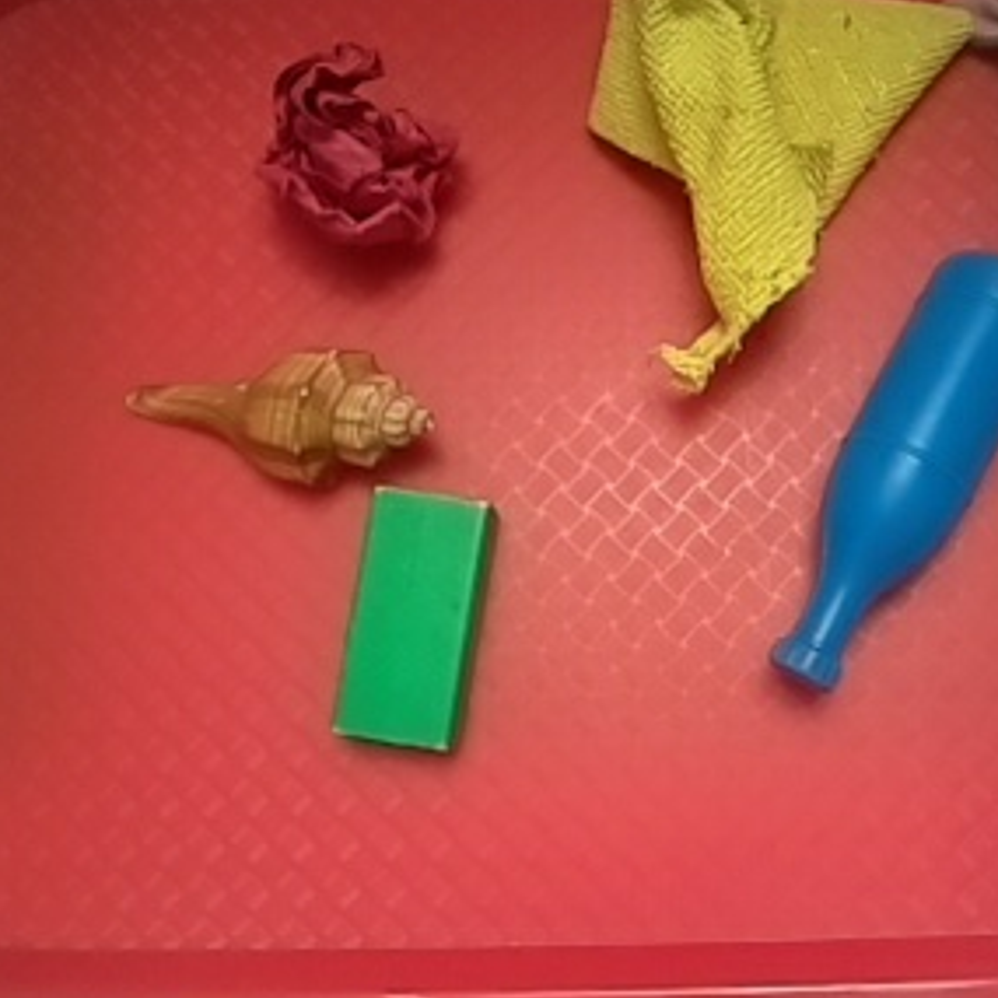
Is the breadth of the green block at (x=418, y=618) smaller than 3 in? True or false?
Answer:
True.
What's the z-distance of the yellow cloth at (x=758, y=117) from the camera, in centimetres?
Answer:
About 26.3 cm.
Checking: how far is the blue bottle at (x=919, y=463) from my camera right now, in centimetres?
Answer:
27.1 cm.
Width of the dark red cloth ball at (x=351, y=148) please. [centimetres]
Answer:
I'd put it at 5.1 cm.
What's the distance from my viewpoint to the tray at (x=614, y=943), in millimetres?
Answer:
285 mm.
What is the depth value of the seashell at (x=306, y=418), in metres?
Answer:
0.271 m, roughly.
